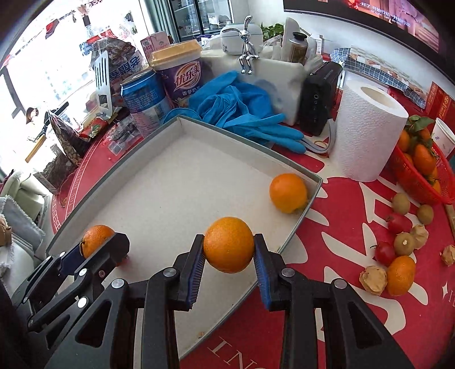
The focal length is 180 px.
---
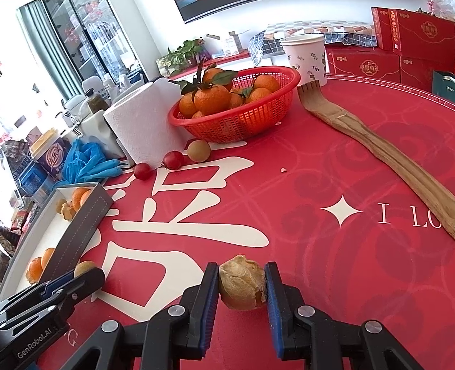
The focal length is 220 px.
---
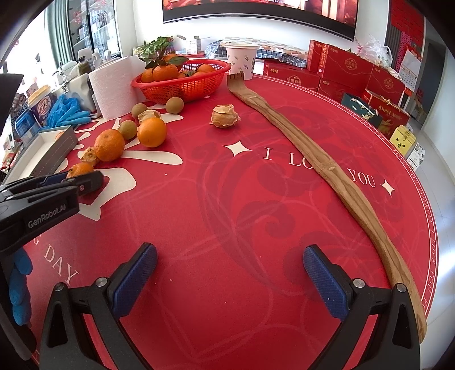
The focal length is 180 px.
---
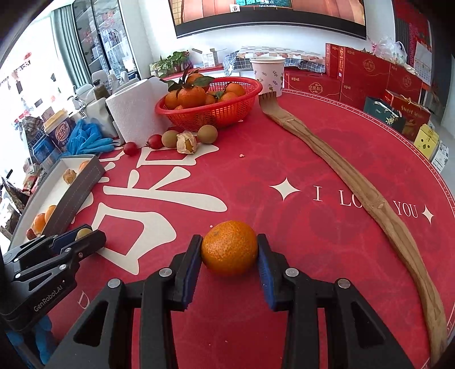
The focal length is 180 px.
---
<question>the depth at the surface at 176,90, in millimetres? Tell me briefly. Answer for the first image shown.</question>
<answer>It's about 222 mm away.</answer>
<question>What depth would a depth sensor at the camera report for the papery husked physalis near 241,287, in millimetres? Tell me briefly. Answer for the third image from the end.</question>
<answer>95 mm.</answer>
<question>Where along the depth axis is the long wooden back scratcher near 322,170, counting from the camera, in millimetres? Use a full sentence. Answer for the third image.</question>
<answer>The long wooden back scratcher near 322,170 sits about 149 mm away.</answer>
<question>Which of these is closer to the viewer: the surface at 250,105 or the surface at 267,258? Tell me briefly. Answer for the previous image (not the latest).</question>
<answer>That would be the surface at 267,258.</answer>
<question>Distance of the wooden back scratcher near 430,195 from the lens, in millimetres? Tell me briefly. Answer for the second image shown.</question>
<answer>Somewhere near 108 mm.</answer>
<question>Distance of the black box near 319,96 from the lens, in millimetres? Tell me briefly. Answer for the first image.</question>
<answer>That's 166 mm.</answer>
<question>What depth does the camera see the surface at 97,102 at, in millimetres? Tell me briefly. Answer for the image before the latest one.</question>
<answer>Approximately 218 mm.</answer>
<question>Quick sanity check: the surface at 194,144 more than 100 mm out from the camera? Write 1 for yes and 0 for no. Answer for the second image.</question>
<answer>1</answer>
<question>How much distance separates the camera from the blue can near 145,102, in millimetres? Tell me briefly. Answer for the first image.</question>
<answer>Depth: 198 mm.</answer>
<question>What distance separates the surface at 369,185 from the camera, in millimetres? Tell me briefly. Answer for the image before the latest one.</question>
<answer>Roughly 149 mm from the viewpoint.</answer>
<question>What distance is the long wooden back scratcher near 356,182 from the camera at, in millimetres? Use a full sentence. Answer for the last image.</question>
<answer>The camera is 139 mm from the long wooden back scratcher near 356,182.</answer>
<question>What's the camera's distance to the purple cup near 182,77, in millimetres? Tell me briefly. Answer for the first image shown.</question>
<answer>Estimated at 203 mm.</answer>
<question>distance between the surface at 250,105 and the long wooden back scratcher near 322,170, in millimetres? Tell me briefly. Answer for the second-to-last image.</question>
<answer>It comes to 147 mm.</answer>
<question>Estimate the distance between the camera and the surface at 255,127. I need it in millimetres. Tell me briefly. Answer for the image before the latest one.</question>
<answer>199 mm or so.</answer>
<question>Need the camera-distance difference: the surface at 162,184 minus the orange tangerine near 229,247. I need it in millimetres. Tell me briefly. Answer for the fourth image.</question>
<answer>91 mm farther.</answer>
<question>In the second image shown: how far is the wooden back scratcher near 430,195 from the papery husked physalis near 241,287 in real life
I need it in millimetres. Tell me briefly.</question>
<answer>Roughly 145 mm.</answer>
